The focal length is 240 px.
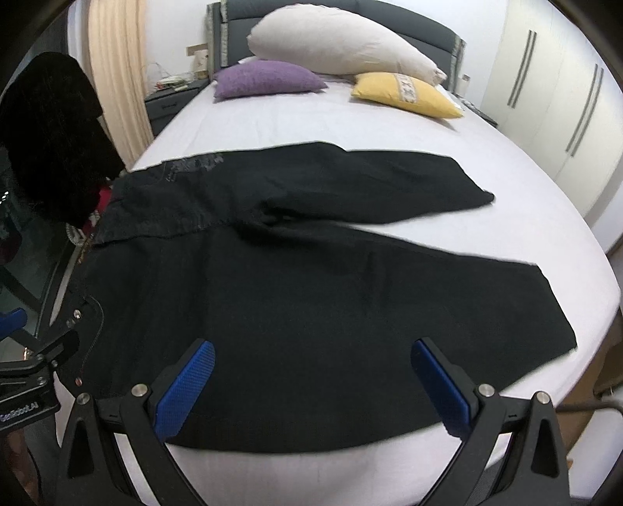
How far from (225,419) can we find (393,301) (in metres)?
0.201

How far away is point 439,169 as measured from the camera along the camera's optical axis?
0.431m

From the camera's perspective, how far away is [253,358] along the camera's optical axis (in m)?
0.198

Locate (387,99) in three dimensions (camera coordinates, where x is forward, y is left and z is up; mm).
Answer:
(697, -274, 605)

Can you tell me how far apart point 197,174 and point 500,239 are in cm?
54.2

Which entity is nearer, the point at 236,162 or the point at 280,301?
the point at 280,301

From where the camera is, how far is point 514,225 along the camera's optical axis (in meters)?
0.368

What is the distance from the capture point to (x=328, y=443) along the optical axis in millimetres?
158

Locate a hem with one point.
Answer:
(557, 311)

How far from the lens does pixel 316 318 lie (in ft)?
0.749

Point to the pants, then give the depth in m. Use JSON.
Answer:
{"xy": [312, 304], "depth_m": 0.238}

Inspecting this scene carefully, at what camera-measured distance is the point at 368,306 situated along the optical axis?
24.1 centimetres

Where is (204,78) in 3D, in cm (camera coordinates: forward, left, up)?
(128.2, 81.6, 142.0)

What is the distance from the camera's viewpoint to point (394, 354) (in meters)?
0.210

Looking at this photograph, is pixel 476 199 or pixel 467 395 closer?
pixel 467 395

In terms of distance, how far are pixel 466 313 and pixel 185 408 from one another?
0.941 feet

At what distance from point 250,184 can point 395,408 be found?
1.101ft

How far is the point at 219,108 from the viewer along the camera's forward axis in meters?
0.577

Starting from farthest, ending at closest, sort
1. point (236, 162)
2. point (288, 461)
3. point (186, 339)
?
1. point (236, 162)
2. point (186, 339)
3. point (288, 461)
